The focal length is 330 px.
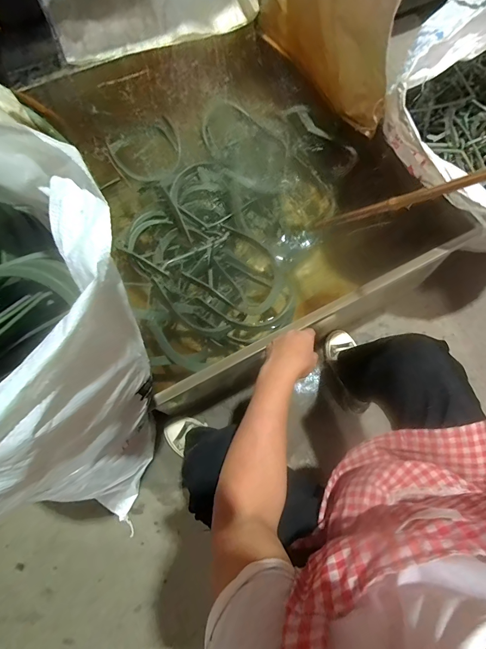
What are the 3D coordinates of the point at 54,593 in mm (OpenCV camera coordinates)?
(-413, 591, 692)

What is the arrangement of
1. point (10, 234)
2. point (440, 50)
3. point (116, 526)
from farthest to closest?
point (116, 526) → point (440, 50) → point (10, 234)

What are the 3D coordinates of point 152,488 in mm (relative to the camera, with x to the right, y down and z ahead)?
(-216, 397, 767)

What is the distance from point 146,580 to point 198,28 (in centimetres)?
147.8

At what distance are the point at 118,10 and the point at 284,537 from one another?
1.237m

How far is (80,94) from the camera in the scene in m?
0.926

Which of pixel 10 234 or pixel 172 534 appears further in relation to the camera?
pixel 172 534

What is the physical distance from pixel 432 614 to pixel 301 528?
256mm

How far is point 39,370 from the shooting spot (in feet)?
0.679

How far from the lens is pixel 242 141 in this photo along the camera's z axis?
35.56 inches

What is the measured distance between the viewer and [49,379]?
8.50 inches

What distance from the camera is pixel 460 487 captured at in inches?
15.09

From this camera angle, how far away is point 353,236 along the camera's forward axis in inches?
33.11

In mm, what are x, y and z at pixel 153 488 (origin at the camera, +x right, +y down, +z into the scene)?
(-213, 398, 767)

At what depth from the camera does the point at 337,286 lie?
882 millimetres

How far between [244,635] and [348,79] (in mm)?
1043

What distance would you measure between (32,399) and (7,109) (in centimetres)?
88.9

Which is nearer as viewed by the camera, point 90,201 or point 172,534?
point 90,201

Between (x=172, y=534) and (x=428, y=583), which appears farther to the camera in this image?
(x=172, y=534)

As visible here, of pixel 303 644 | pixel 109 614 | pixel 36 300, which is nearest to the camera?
pixel 303 644

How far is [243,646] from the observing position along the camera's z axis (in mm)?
202

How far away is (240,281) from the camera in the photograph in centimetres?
79.1

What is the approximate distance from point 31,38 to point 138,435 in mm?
999
